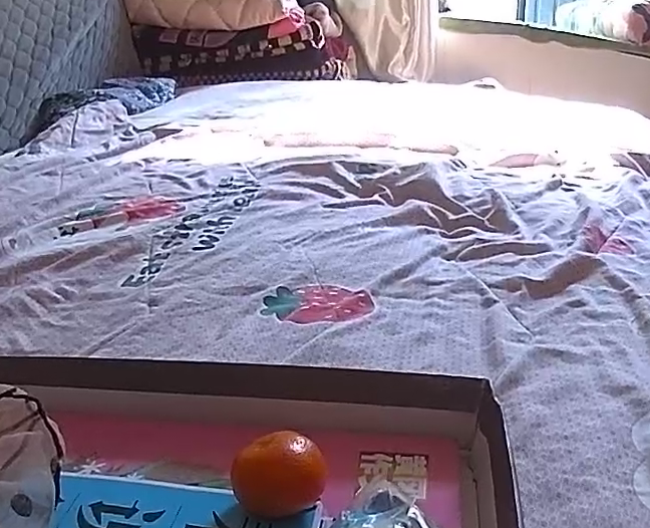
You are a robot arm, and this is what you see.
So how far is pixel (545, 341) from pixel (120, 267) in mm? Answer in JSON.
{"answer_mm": 330}
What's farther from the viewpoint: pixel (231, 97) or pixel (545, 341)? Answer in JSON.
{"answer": "pixel (231, 97)"}
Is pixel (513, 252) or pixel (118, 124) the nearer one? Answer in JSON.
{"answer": "pixel (513, 252)"}
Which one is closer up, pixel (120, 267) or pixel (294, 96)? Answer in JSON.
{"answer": "pixel (120, 267)"}
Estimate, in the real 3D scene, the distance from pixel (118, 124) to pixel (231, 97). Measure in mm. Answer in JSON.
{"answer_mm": 439}
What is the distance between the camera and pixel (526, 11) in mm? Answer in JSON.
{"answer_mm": 3168}
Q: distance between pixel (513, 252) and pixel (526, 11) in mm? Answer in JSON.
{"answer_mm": 3180}
